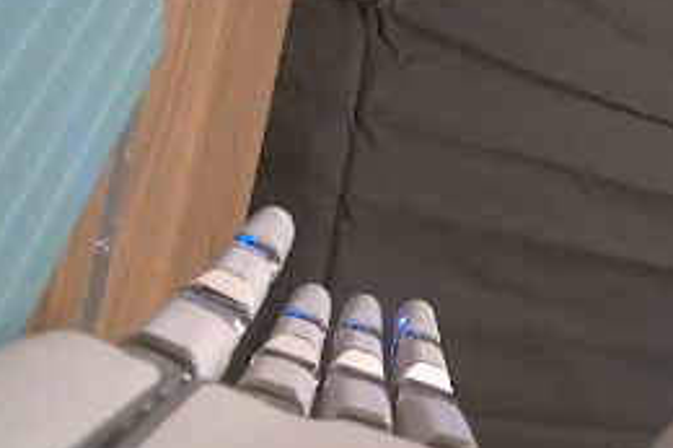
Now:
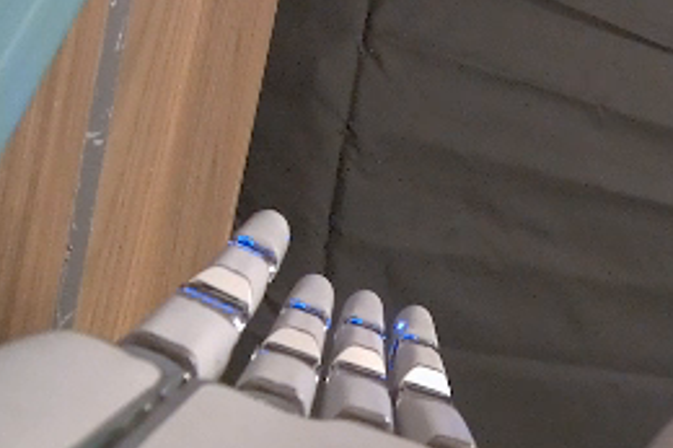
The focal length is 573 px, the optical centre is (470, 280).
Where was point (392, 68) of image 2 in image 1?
[383, 144]
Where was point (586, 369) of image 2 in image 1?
[581, 430]
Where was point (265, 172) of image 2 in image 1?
hidden
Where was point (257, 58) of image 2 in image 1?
[254, 143]
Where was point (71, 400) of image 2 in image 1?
on the gripper
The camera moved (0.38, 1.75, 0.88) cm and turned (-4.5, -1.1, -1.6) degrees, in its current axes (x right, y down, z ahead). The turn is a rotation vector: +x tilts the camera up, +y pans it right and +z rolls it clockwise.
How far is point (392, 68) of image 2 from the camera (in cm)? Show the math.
Same point in image 1: (383, 144)
Lens distortion: small, but non-square pixels can throw off triangulation
Depth by eye: about 59.4 cm
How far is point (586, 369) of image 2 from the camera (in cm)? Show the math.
Same point in image 1: (581, 430)
Lens distortion: small, but non-square pixels can throw off triangulation
Depth by eye: about 70.3 cm
